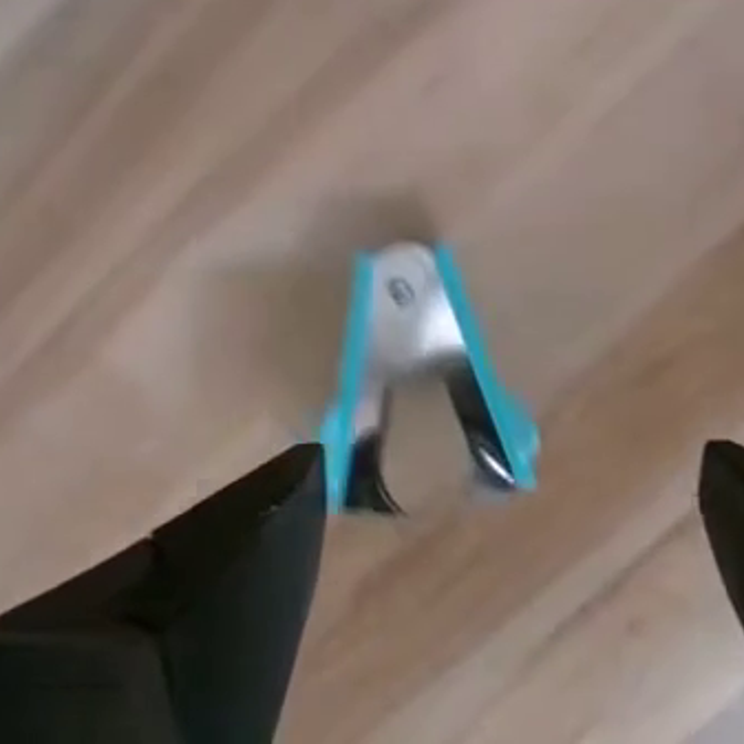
Aiming the tool tip at the teal staple remover @ (409, 316) without moving forward requires 2.0 cm to the left and 1.1 cm up.
For the fingertips to be even with the teal staple remover @ (409, 316), the arm must advance 4.1 cm.
